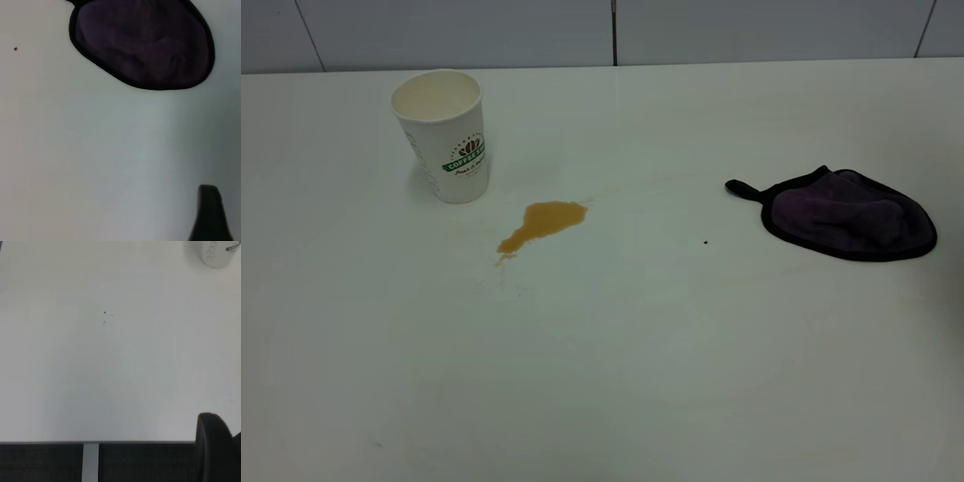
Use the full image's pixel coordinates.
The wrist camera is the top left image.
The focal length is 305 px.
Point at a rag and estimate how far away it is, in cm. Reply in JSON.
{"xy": [142, 45], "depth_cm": 33.8}
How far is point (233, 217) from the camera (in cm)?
35.6
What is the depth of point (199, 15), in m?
0.35
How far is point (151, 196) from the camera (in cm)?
35.8
